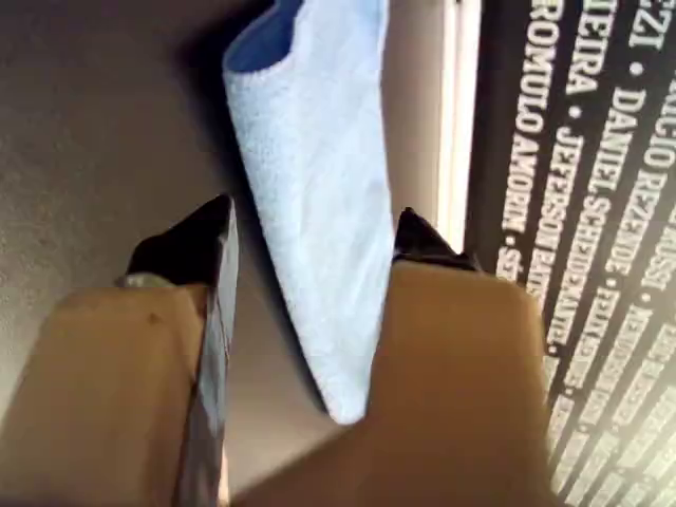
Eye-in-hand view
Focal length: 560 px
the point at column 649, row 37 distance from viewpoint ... 486mm.
